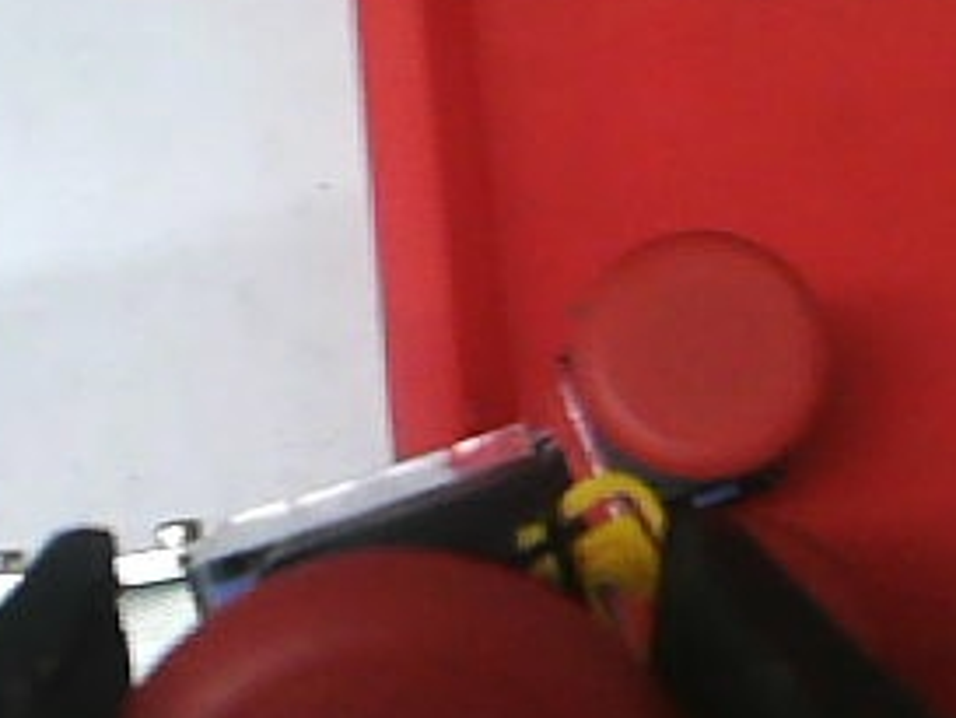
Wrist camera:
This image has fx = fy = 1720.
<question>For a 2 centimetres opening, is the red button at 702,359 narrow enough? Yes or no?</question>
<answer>No.</answer>
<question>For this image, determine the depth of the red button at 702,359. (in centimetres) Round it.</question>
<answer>26 centimetres.</answer>
